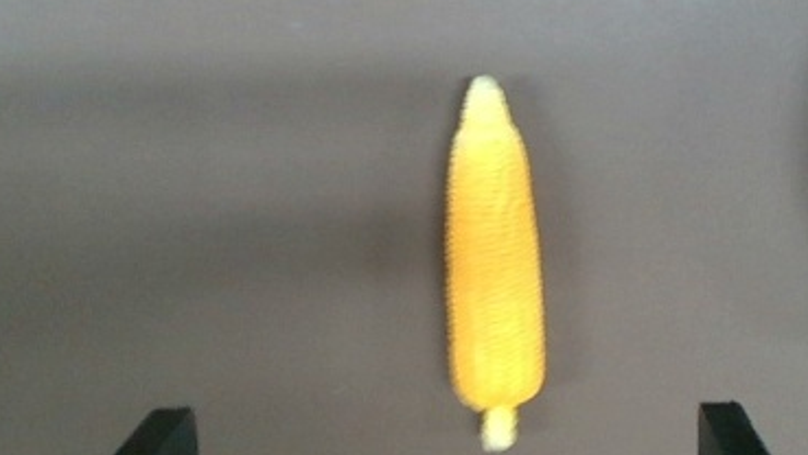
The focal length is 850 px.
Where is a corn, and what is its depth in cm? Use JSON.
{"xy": [493, 246], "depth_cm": 44.4}
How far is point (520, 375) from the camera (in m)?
0.46
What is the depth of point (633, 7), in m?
0.47
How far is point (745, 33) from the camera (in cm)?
46.7
